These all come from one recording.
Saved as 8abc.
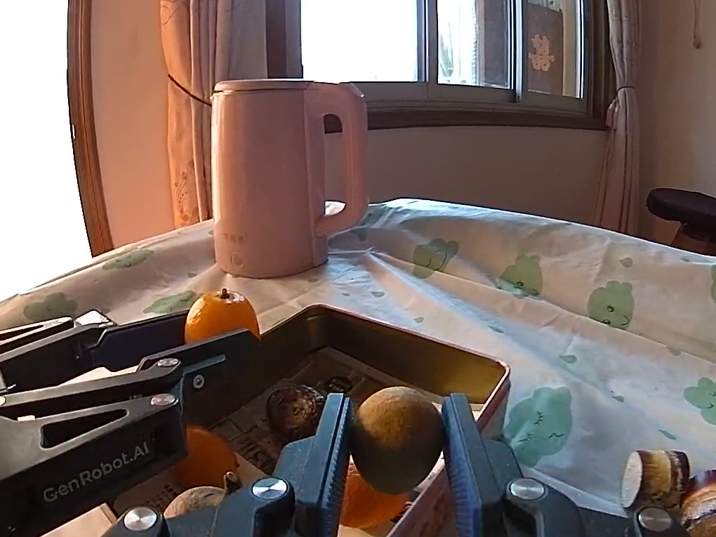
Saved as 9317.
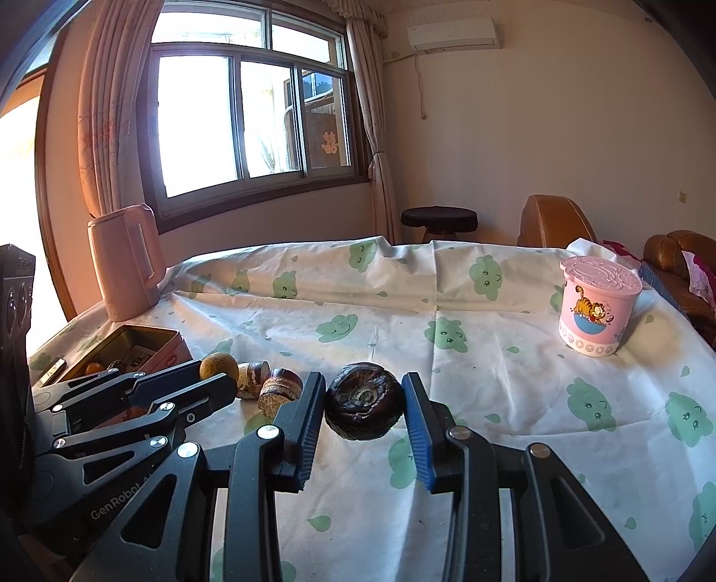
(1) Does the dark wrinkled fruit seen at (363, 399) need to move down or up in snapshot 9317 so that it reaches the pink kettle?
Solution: Up.
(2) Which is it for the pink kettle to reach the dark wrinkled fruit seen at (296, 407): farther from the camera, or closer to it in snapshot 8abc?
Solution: Closer.
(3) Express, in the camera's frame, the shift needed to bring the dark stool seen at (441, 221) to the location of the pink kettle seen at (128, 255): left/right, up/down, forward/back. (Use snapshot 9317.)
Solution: Left 101.3 cm, down 51.8 cm, back 145.1 cm.
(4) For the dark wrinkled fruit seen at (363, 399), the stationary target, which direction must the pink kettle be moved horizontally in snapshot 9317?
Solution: Right.
